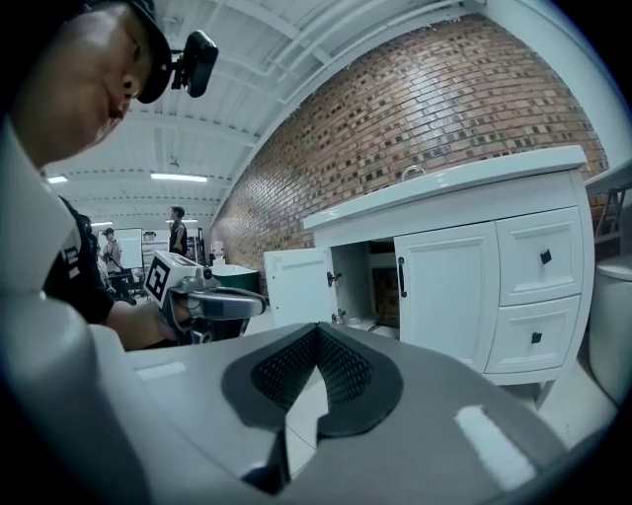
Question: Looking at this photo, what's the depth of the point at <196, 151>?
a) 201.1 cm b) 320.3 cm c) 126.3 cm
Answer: a

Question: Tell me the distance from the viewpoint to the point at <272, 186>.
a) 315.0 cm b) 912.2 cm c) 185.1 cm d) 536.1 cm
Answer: c

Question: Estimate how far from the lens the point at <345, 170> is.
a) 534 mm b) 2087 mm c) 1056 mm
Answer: c

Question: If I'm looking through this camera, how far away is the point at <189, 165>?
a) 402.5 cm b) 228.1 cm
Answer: b

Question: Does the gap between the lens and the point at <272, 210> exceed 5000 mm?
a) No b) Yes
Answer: a

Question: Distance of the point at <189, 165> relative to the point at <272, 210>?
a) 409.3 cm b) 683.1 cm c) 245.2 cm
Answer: c

